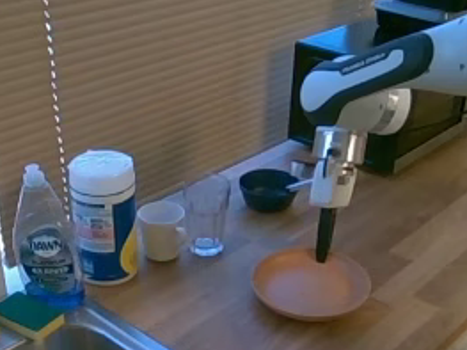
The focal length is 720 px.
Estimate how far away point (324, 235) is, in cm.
123.5
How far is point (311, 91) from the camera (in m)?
1.080
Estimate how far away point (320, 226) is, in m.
1.233
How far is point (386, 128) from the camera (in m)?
1.119
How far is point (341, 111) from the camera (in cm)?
106.4
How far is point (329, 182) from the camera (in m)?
1.142
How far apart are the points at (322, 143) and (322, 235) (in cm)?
15.9
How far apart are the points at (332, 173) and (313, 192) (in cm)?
4.3
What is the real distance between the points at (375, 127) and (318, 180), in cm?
11.9
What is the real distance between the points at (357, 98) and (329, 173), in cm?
15.4
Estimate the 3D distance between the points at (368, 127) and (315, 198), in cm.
13.7
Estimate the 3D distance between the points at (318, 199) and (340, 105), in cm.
16.6
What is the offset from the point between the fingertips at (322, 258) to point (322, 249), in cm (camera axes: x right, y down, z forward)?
-0.2, -1.6, -1.1
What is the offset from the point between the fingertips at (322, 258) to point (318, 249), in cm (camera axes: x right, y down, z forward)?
-0.8, -1.6, -0.8
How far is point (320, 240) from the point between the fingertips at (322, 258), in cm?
3.5
